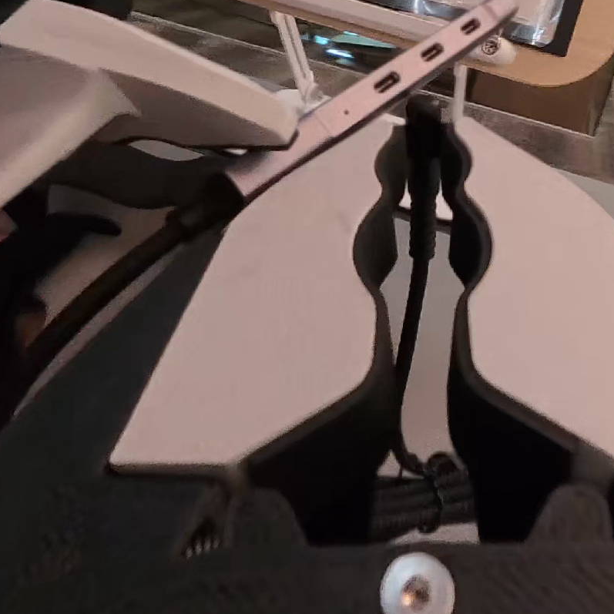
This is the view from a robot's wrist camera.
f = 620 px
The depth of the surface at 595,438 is 6.6 cm.
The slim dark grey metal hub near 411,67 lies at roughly 11.8 cm from the camera.
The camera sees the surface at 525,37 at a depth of 34.6 cm.
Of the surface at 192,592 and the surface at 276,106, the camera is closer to the surface at 192,592.
